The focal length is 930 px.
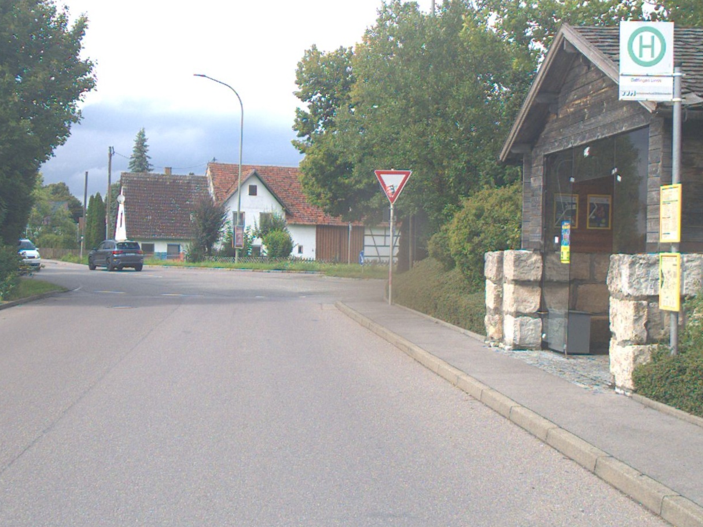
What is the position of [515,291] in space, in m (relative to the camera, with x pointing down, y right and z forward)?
(0.36, 2.24, 13.02)

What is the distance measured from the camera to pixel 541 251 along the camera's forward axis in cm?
1302

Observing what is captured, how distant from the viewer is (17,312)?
2056 cm

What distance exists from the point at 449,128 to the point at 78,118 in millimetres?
9499

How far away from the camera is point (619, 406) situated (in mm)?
8313

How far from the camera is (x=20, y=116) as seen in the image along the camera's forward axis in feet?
76.2

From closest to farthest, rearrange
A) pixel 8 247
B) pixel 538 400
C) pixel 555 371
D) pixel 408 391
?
1. pixel 538 400
2. pixel 408 391
3. pixel 555 371
4. pixel 8 247

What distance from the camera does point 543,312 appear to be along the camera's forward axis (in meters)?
13.1

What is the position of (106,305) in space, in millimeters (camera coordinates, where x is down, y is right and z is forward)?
(1021, -6172, 23260)

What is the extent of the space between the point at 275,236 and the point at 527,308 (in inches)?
1800

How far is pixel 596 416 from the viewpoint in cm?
791

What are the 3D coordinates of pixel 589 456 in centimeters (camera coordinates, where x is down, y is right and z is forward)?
(129, 167, 675)

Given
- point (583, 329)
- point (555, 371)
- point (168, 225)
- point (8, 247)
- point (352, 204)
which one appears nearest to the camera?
point (555, 371)

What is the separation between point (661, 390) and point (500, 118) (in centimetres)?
1360

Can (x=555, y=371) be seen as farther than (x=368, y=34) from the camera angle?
No

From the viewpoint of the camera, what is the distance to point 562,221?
44.3 ft

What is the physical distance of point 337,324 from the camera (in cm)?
1817

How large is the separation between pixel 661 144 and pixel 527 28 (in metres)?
9.48

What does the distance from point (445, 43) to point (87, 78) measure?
10.2 m

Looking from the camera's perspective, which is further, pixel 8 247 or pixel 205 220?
pixel 205 220

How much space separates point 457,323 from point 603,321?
313cm

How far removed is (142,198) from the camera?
7552 cm

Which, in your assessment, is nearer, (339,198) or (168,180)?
(339,198)
